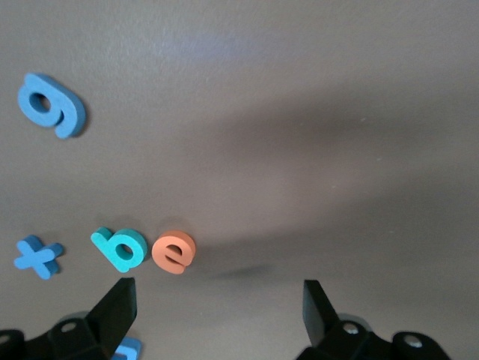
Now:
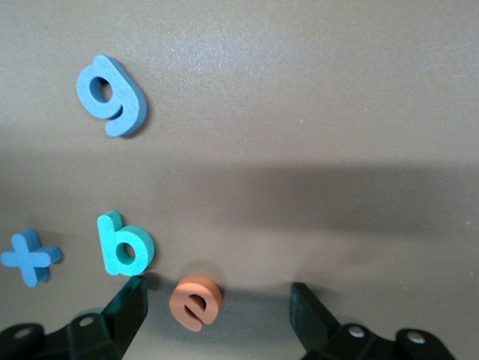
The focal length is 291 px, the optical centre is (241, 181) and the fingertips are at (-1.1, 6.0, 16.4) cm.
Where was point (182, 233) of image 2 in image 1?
[148, 200]
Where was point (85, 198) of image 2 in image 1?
[64, 195]
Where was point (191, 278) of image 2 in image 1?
[165, 233]
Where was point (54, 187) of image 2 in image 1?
[35, 195]
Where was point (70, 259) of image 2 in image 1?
[72, 249]
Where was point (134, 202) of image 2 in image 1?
[102, 186]
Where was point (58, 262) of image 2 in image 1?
[62, 254]
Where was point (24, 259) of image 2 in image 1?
[33, 259]
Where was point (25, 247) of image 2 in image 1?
[30, 249]
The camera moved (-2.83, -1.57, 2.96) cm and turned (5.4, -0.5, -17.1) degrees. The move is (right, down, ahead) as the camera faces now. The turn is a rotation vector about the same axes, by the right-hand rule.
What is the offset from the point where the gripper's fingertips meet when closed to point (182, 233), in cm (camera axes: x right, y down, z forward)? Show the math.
In image 1: (148, 200)
Lens distortion: small
With the camera's turn undone = (148, 200) rotated by (-5.4, 0.5, 17.1) degrees = (145, 199)
Parallax in x = 145 - 182 = -37 px
Pixels from centre = 145 - 241 = -96 px
Depth = (focal length * move right - pixels from centre * move ahead) / parallax = (291 * (-2.83) - (-96) * 2.96) / (-37) = (-823.53 - (-284.16)) / (-37) = -539.37 / (-37) = 14.6 cm
Right of the camera = (x - centre x) * depth / focal length = (182 - 241) * 14.6 / 291 = -3.0 cm
Down from the camera = (y - centre y) * depth / focal length = (233 - 181) * 14.6 / 291 = 2.6 cm
From the fingertips = (right, down, depth) - fingertips = (-3.0, 2.6, 14.6) - (-1.1, 6.0, 16.4) = (-1.9, -3.4, -1.8) cm
Is that point where the fingertips would close? no
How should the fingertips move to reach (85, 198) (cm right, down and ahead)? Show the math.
In image 1: (64, 195)
Lens distortion: small
With the camera's turn undone = (64, 195) rotated by (-5.4, 0.5, 17.1) degrees = (67, 170)
Parallax in y = 170 - 198 = -28 px
Pixels from centre = 170 - 181 = -11 px
Depth = (focal length * move down - pixels from centre * move ahead) / parallax = (291 * (-1.57) - (-11) * 2.96) / (-28) = (-456.87 - (-32.56)) / (-28) = -424.31 / (-28) = 15.2 cm
Right of the camera = (x - centre x) * depth / focal length = (85 - 241) * 15.2 / 291 = -8.1 cm
Down from the camera = (y - centre y) * depth / focal length = (198 - 181) * 15.2 / 291 = 0.9 cm
From the fingertips = (right, down, depth) - fingertips = (-8.1, 0.9, 15.2) - (-1.1, 6.0, 16.4) = (-7.0, -5.1, -1.2) cm
Is that point where the fingertips would close? no
